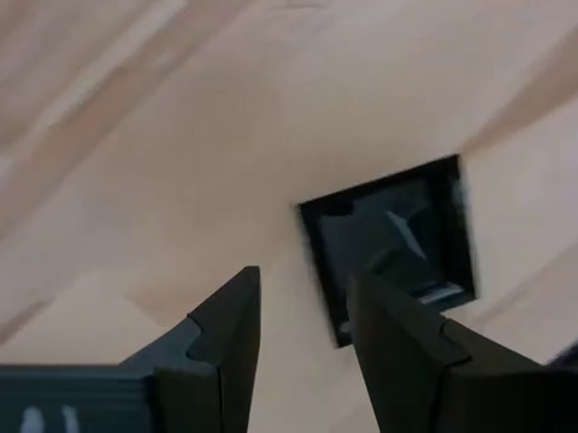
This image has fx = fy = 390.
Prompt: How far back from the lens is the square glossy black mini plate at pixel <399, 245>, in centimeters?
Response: 17.0

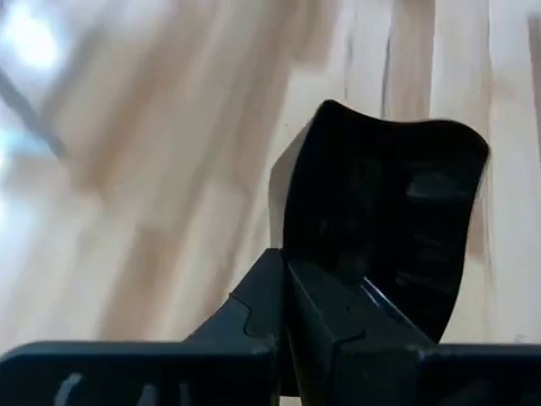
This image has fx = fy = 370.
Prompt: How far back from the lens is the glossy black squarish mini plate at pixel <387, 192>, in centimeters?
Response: 13.8

